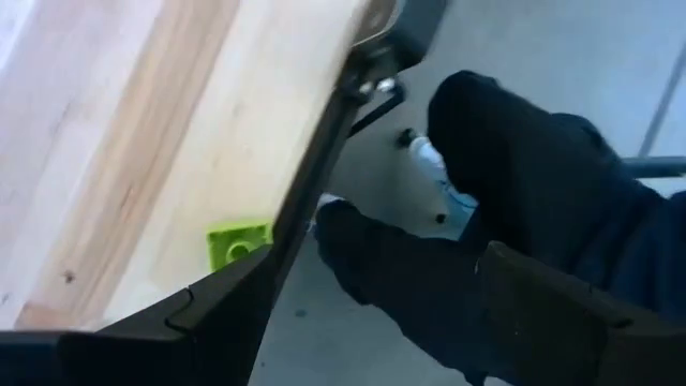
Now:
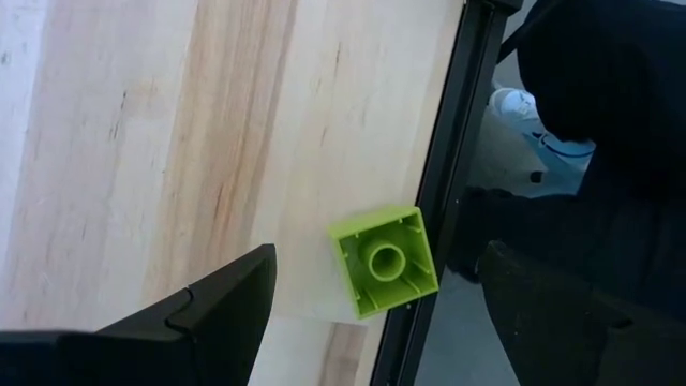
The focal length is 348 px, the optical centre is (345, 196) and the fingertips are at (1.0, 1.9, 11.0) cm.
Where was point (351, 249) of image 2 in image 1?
[220, 244]
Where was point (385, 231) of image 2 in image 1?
[243, 233]
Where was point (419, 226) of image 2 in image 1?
[266, 233]
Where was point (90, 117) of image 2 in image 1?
[36, 116]
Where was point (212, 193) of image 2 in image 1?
[123, 189]
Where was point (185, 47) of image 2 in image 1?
[125, 78]
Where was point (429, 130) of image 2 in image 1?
[292, 172]
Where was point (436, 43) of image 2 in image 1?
[308, 115]
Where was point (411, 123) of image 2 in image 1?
[280, 166]
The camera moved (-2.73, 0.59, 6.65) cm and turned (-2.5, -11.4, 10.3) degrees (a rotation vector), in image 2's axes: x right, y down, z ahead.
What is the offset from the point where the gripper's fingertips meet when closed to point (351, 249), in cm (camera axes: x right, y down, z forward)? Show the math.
In image 1: (220, 244)
Lens distortion: small
Corrected for the turn = (220, 244) rotated by (2.5, 11.4, -10.3) degrees = (303, 241)
Parallax in x = 303 − 351 = -48 px
Pixels from centre = 303 − 345 = -42 px
Depth = (focal length × move right − pixels from centre × move ahead) / parallax = (348 × (-2.73) − (-42) × 6.65) / (-48) = (-950.04 − (-279.3)) / (-48) = -670.74 / (-48) = 14.0 cm
Right of the camera = (x − centre x) × depth / focal length = (351 − 345) × 14.0 / 348 = 0.2 cm
Down from the camera = (y − centre y) × depth / focal length = (249 − 196) × 14.0 / 348 = 2.1 cm
From the fingertips = (right, down, depth) − fingertips = (0.2, 2.1, 14.0) − (1.0, 1.9, 11.0) = (-0.8, 0.2, 3.0) cm
Between the fingers? no
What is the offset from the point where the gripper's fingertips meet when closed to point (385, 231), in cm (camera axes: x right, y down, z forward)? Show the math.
In image 1: (243, 233)
Lens distortion: small
Corrected for the turn = (243, 233) rotated by (2.5, 11.4, -10.3) degrees = (321, 228)
Parallax in x = 321 − 385 = -64 px
Pixels from centre = 321 − 345 = -24 px
Depth = (focal length × move right − pixels from centre × move ahead) / parallax = (348 × (-2.73) − (-24) × 6.65) / (-64) = (-950.04 − (-159.6)) / (-64) = -790.44 / (-64) = 12.4 cm
Right of the camera = (x − centre x) × depth / focal length = (385 − 345) × 12.4 / 348 = 1.4 cm
Down from the camera = (y − centre y) × depth / focal length = (231 − 196) × 12.4 / 348 = 1.2 cm
From the fingertips = (right, down, depth) − fingertips = (1.4, 1.2, 12.4) − (1.0, 1.9, 11.0) = (0.4, -0.7, 1.4) cm
Between the fingers? maybe
